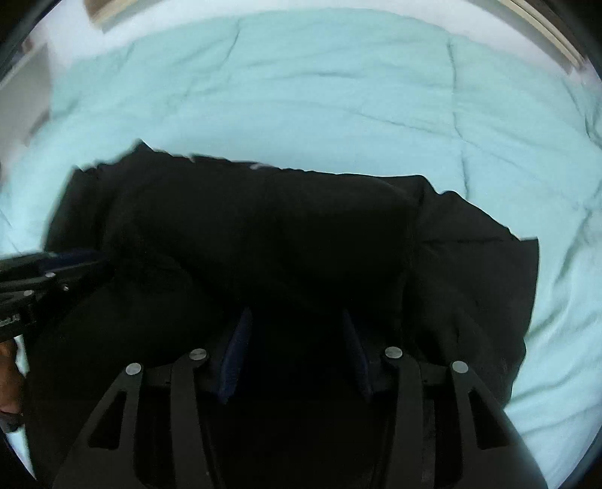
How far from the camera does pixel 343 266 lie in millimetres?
113

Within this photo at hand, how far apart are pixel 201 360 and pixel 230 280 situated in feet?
0.170

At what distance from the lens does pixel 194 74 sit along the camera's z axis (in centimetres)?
27.8

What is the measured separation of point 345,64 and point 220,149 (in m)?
0.227

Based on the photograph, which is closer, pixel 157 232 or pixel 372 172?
pixel 157 232

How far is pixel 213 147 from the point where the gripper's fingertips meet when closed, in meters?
0.203

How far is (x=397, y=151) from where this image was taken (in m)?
0.213

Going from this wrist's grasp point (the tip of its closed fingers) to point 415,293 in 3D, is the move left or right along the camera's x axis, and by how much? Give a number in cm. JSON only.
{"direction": "right", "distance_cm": 6.8}

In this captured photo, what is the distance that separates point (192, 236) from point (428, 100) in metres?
0.329

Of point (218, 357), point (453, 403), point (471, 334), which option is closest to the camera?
point (453, 403)

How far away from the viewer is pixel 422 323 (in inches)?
4.61

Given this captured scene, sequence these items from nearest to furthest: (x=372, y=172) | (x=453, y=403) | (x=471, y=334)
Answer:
(x=453, y=403) → (x=471, y=334) → (x=372, y=172)

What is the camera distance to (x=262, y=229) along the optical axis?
0.390 ft

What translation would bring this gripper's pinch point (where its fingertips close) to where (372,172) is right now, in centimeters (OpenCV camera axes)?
(6.8, -11.2, 7.7)

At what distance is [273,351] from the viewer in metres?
0.113

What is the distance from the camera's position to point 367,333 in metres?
0.096

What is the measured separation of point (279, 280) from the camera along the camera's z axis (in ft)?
0.388

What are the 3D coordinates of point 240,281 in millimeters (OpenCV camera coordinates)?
(-32, 17, 118)

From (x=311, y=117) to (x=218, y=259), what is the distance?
0.659 ft

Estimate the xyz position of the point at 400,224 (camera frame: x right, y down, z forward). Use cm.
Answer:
(5.2, -1.3, 11.2)

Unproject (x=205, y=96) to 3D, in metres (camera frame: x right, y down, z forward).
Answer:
(-0.138, -0.222, 0.258)

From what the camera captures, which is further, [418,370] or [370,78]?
[370,78]

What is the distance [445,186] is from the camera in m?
0.201

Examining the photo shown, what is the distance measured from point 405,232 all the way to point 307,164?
0.432 feet

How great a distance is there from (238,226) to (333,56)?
0.328 meters

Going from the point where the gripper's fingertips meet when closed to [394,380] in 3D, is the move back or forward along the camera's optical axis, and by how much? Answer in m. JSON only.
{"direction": "back", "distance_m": 0.061}

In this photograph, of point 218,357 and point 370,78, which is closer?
point 218,357
